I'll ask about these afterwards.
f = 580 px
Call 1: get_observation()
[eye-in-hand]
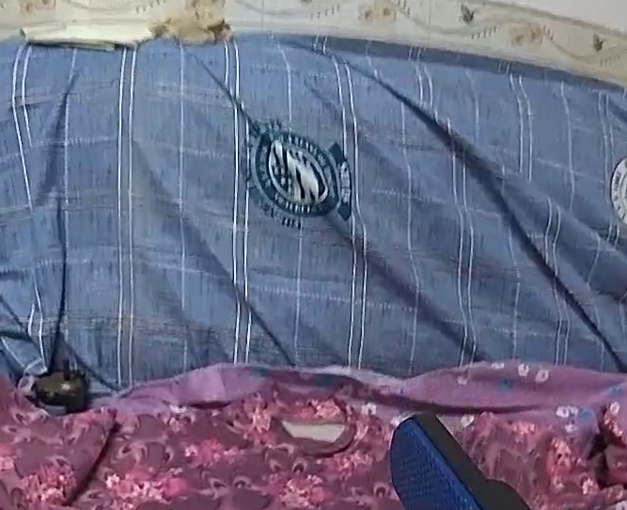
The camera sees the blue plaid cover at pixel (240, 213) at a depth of 80 centimetres.
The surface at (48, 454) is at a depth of 55 centimetres.
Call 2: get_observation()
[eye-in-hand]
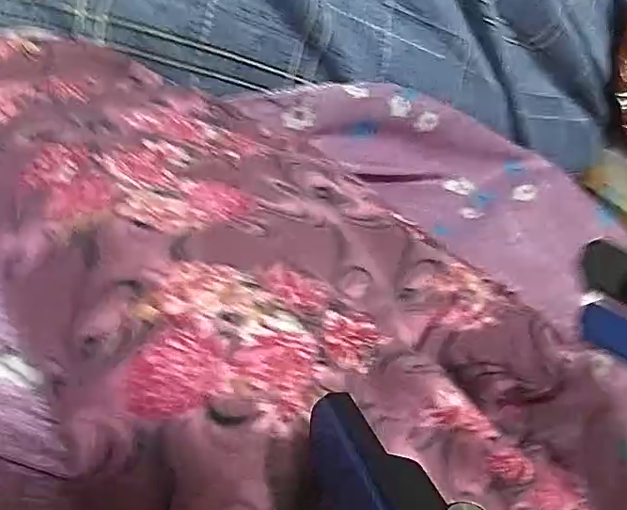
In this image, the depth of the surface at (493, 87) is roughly 58 centimetres.
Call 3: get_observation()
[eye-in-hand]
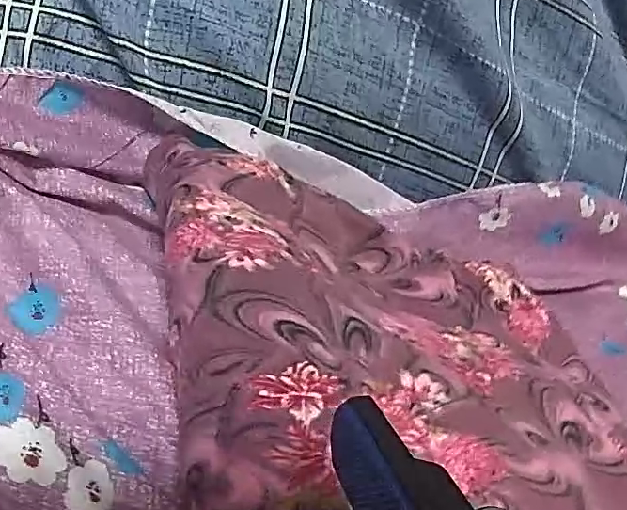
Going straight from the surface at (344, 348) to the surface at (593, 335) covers 27 centimetres.
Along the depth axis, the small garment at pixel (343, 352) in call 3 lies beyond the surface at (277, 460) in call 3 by 3 centimetres.
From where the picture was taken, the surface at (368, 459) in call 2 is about 10 centimetres away.
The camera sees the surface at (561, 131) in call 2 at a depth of 66 centimetres.
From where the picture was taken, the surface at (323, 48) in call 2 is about 44 centimetres away.
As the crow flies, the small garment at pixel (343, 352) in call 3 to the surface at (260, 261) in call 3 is 4 centimetres.
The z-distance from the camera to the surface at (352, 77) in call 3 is 31 centimetres.
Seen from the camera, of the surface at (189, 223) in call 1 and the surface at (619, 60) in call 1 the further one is the surface at (619, 60) in call 1.
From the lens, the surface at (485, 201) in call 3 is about 35 centimetres away.
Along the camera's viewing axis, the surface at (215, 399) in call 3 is 16 centimetres out.
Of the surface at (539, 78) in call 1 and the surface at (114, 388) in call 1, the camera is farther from the surface at (539, 78) in call 1.
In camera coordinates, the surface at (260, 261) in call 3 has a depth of 20 centimetres.
